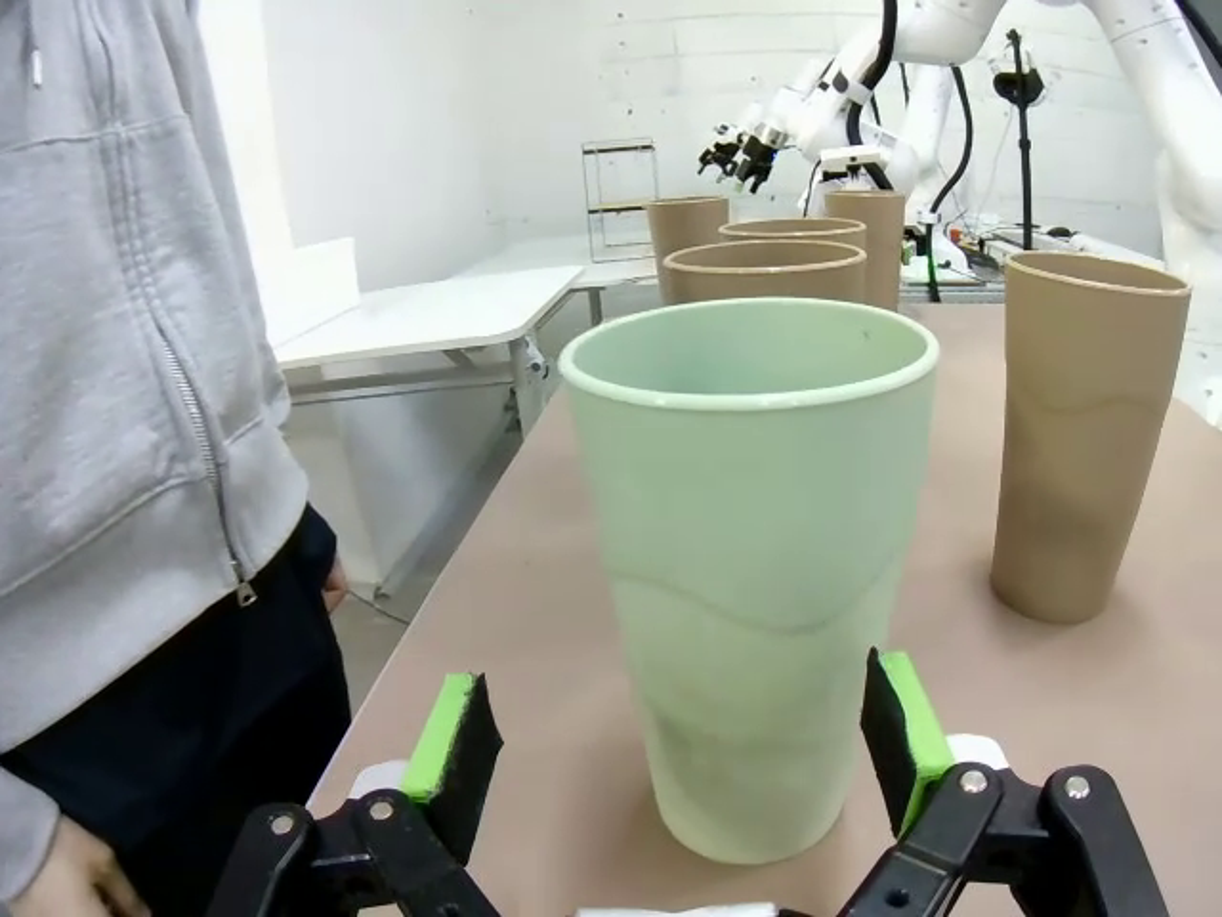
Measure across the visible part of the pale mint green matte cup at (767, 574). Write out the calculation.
True size ~ 6.9 cm
Endpoints: (616, 607), (907, 544)
Apparent size = sqrt((907 - 616)**2 + (607 - 544)**2) = 298 px
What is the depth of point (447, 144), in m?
2.67
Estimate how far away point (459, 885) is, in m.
0.08
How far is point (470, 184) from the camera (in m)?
2.96
